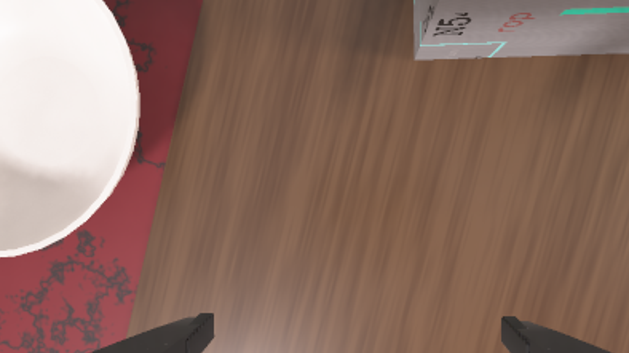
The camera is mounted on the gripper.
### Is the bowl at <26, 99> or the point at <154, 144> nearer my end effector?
The point at <154, 144> is closer.

